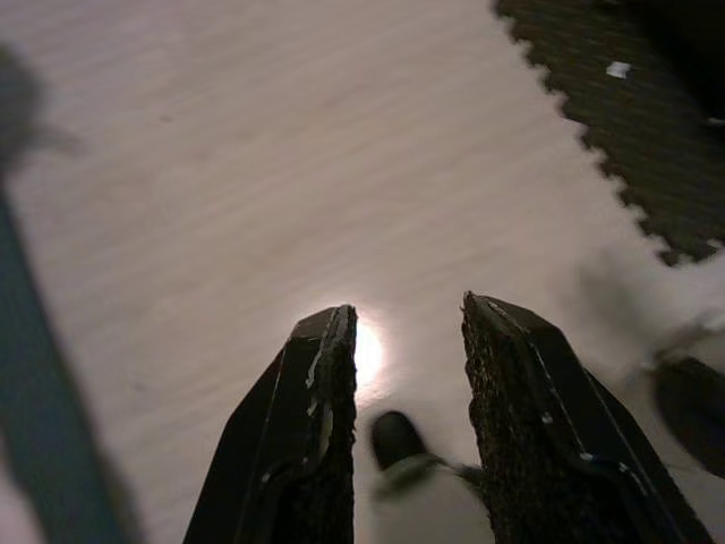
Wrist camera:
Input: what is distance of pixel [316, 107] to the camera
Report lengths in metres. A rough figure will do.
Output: 0.84 m.
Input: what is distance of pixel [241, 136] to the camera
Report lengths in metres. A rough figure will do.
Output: 0.83 m.
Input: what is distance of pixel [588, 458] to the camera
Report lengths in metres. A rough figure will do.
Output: 0.06 m.
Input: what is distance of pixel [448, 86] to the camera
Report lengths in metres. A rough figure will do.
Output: 0.84 m.
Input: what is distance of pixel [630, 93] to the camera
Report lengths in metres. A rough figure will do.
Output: 0.83 m.
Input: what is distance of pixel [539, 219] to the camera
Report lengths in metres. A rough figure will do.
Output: 0.78 m.
